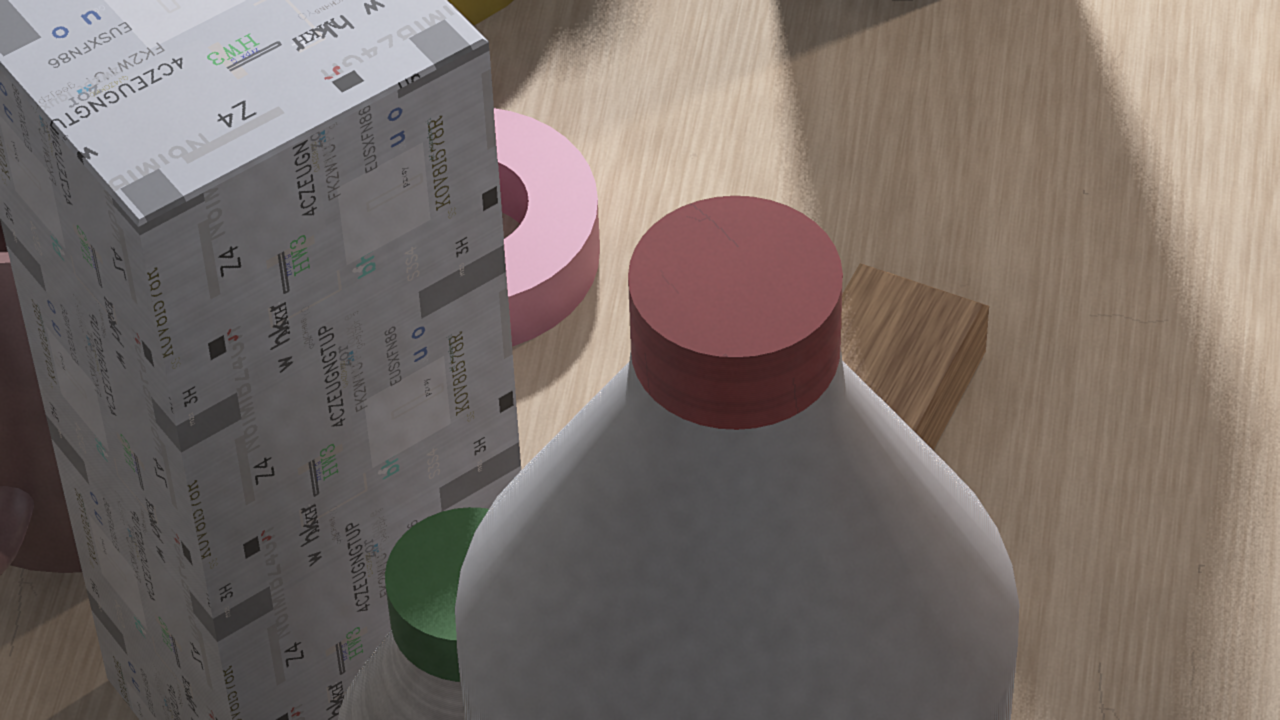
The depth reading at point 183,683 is 0.79 m.
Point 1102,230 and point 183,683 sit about 0.28 m from each other.
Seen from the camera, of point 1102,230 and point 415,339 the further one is point 1102,230.
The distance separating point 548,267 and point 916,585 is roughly 0.37 m.
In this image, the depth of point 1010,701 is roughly 0.57 m.
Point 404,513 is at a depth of 0.76 m.
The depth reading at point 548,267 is 0.90 m.
